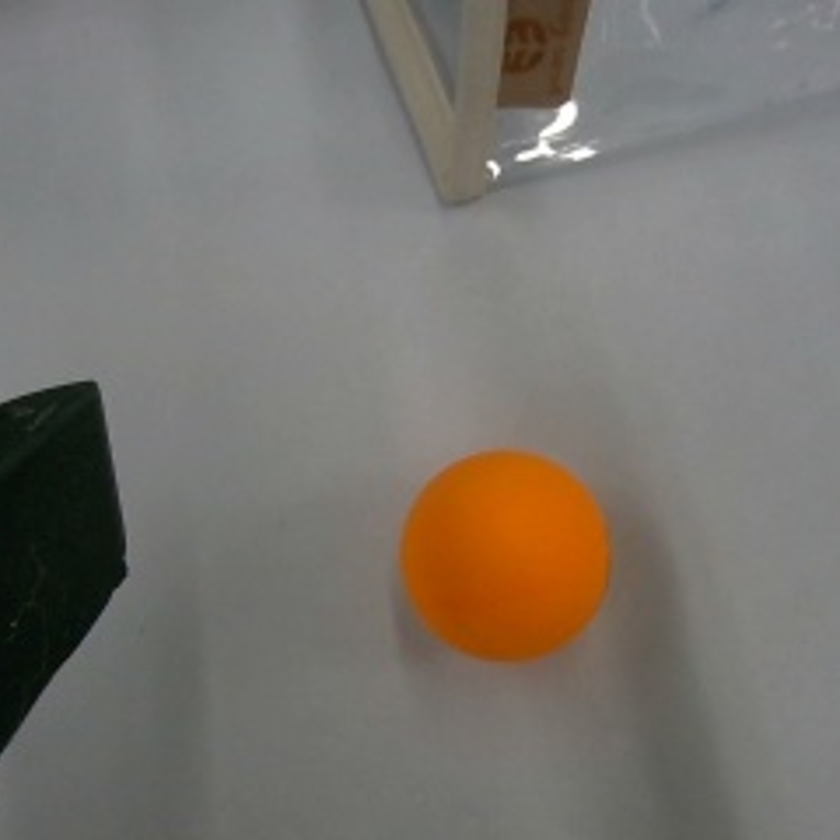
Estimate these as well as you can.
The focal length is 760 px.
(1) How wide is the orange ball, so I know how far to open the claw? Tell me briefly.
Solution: Probably around 1.5 in.
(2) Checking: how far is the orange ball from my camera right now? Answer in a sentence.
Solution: It's roughly 5.1 in from the lens.
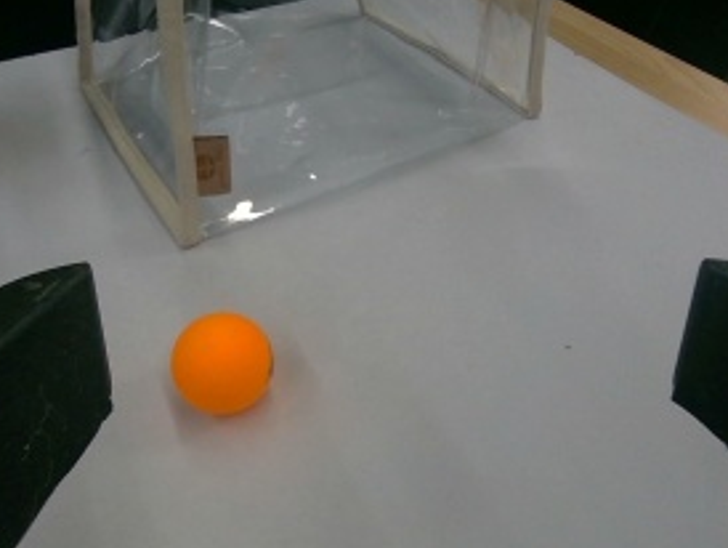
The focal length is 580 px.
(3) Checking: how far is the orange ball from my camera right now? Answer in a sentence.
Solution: It's roughly 8.4 in from the lens.
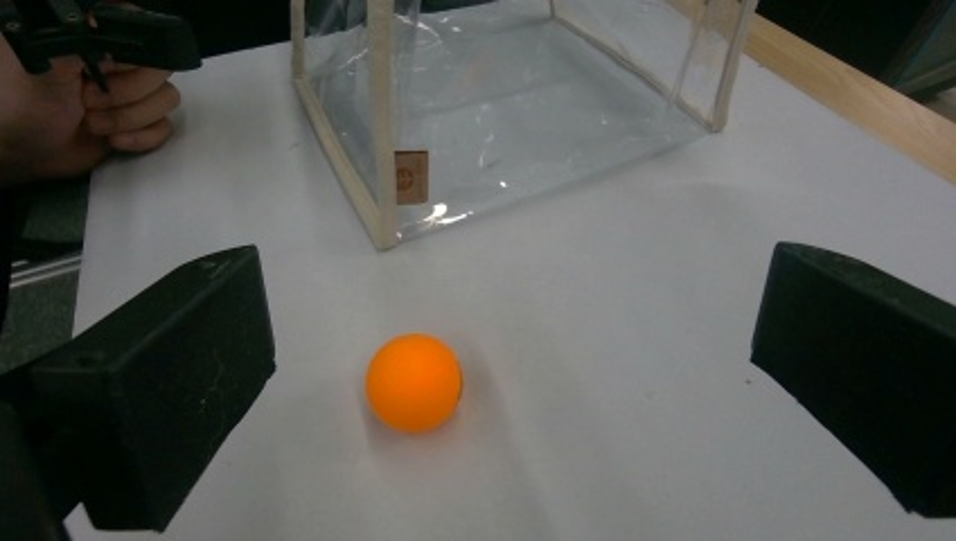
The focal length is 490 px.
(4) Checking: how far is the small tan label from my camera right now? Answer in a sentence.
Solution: It's roughly 10.0 in from the lens.
